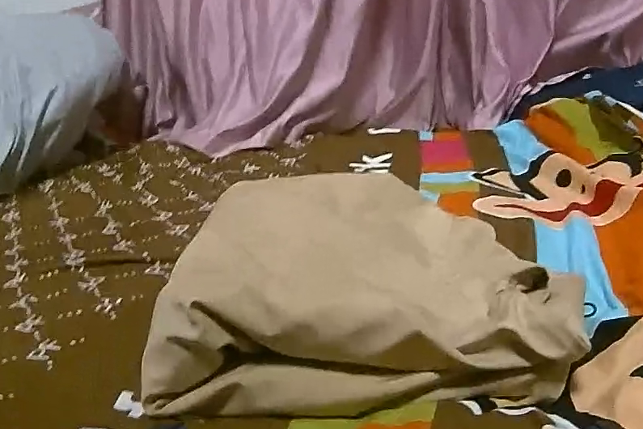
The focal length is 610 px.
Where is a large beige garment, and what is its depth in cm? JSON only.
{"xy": [321, 293], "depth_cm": 35.0}
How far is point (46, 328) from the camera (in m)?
0.479
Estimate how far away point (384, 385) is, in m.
0.342
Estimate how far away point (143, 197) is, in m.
0.856
